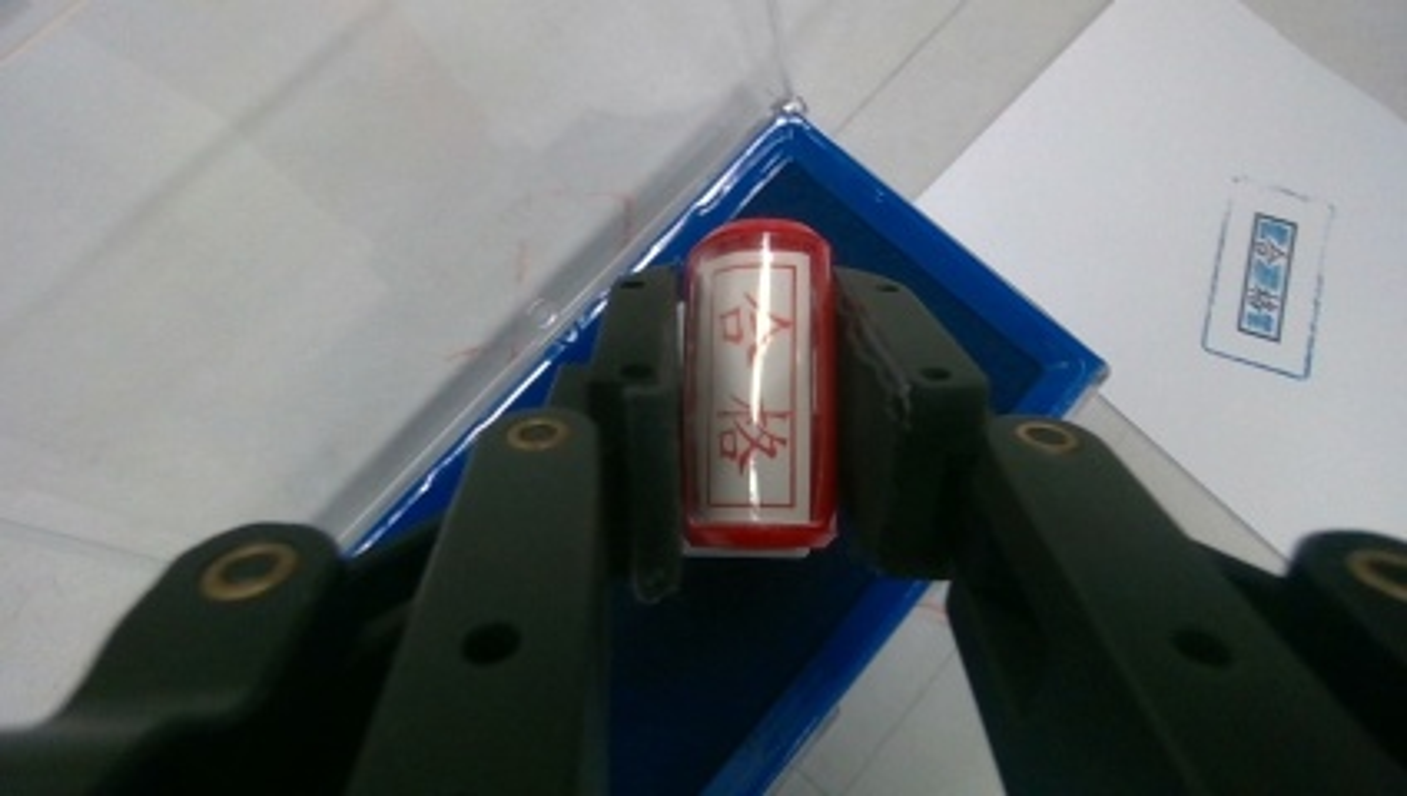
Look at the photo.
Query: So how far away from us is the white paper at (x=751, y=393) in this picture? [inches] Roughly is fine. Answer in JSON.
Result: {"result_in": 4}
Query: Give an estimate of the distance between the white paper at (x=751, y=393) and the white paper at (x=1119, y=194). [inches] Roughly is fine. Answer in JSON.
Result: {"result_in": 5}
